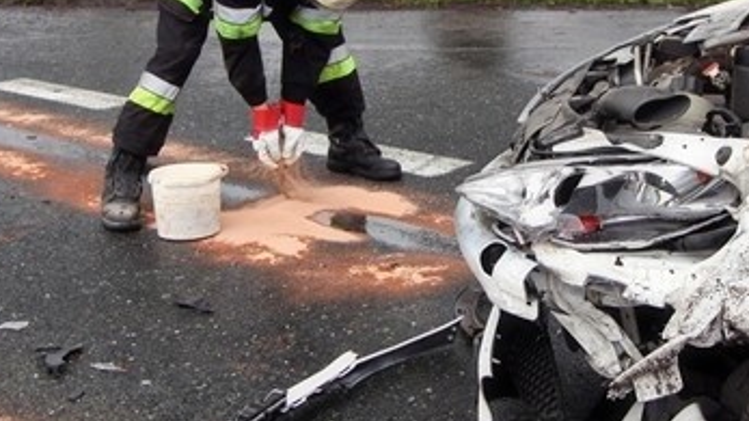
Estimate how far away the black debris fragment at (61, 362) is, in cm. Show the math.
Edge pixels: (36, 353), (85, 349)
Real span ≈ 15.7 cm
Apparent span = sqrt((85 - 36)^2 + (353 - 349)^2) = 49 px
Focal length ≈ 1230 px
Depth = focal length * real span / apparent span = 1230 * 15.7 / 49 = 394.1 cm
